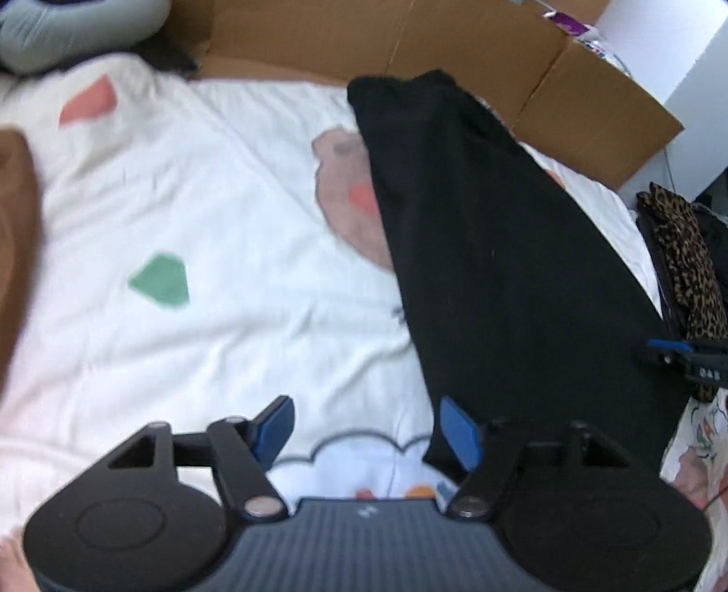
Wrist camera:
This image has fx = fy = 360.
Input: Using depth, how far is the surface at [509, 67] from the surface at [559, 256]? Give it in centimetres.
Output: 30.3
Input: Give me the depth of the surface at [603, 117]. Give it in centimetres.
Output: 40.2
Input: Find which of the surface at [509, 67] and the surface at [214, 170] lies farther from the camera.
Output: surface at [509, 67]
